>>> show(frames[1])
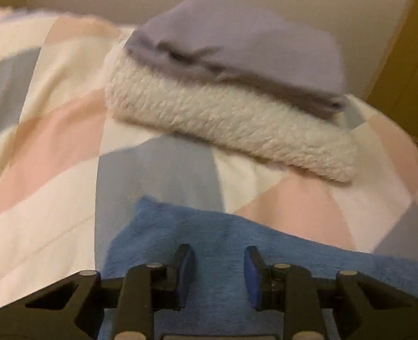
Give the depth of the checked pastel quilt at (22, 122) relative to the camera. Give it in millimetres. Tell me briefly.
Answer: The depth is 318 mm.
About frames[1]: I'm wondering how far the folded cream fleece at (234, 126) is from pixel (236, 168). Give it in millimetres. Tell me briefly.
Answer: Roughly 46 mm in a straight line.
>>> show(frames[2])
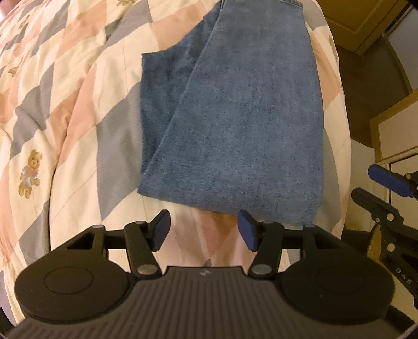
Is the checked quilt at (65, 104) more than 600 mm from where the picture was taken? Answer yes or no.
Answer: no
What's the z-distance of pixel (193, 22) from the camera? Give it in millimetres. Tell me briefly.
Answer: Depth: 284 mm.
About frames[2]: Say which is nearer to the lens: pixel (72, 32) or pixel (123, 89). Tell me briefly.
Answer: Pretty sure it's pixel (123, 89).
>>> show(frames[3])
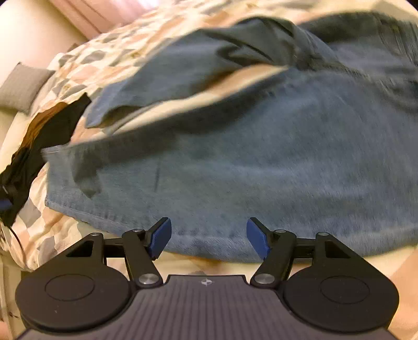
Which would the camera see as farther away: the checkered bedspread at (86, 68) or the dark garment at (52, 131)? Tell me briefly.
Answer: Farther: the checkered bedspread
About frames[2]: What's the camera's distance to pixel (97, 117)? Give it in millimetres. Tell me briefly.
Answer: It's about 247 mm away.
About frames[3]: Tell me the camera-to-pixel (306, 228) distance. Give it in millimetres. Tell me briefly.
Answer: 168 mm from the camera.
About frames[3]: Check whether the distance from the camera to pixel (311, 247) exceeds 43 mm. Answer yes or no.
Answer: yes
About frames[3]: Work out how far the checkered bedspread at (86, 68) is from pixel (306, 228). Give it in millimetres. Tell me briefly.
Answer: Around 1080 mm.
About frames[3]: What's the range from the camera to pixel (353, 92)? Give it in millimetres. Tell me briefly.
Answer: Its depth is about 186 mm.
